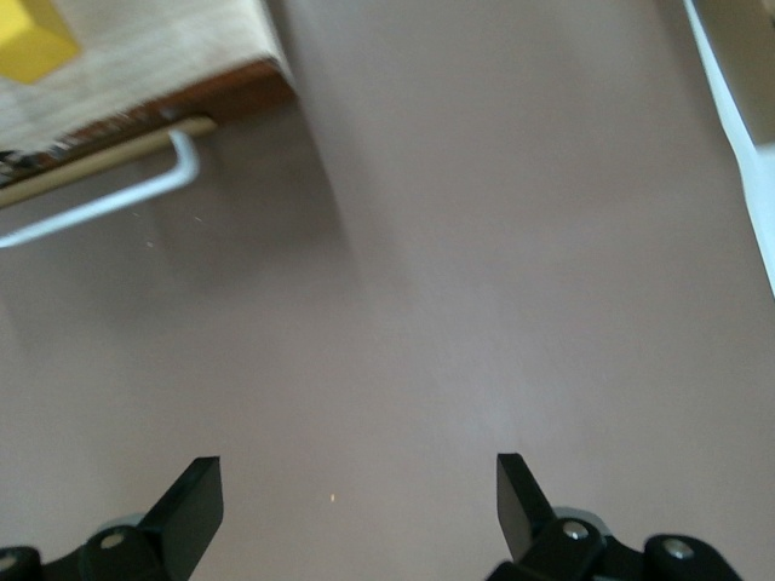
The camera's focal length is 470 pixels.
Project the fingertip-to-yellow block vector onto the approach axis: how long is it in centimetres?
14.3
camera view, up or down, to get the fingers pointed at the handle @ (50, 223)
up
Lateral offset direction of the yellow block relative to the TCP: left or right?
left
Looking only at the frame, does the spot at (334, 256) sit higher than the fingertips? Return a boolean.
True
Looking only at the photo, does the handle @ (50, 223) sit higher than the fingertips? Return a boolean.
True
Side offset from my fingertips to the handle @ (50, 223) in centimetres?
left 31.2
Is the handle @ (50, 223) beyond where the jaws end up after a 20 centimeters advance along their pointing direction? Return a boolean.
True
